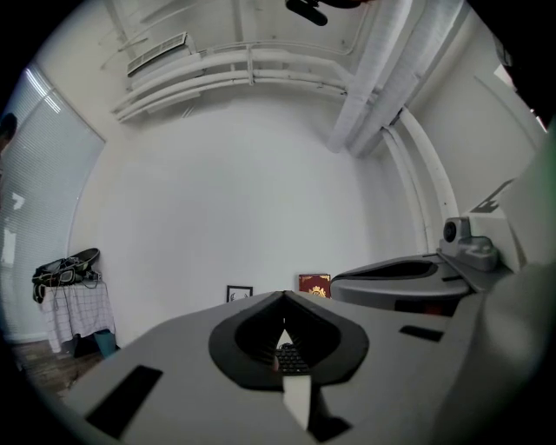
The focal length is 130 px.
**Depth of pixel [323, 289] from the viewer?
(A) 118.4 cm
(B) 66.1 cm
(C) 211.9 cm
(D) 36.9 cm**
(B) 66.1 cm

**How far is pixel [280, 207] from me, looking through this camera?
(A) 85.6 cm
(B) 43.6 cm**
(A) 85.6 cm

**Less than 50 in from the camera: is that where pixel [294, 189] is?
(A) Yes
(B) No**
(A) Yes

